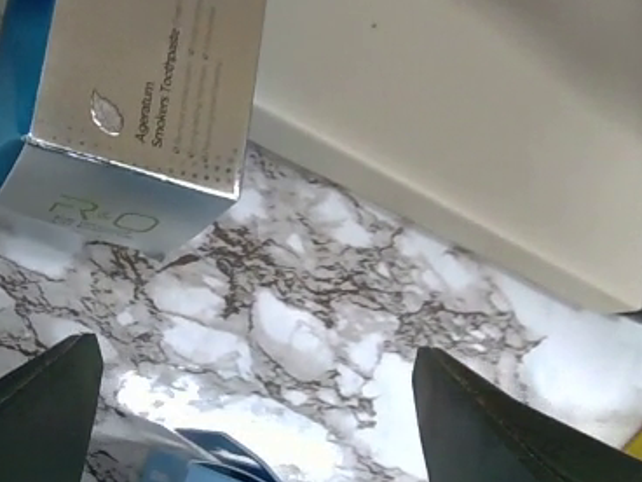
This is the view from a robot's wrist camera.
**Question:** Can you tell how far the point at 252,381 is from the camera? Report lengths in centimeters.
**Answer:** 23

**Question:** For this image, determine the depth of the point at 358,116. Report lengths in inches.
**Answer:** 9

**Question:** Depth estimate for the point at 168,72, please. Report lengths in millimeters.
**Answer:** 148

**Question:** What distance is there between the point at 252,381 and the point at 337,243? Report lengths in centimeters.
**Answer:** 6

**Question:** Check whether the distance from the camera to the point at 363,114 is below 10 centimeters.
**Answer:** Nope

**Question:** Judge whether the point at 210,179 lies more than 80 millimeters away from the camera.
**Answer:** Yep

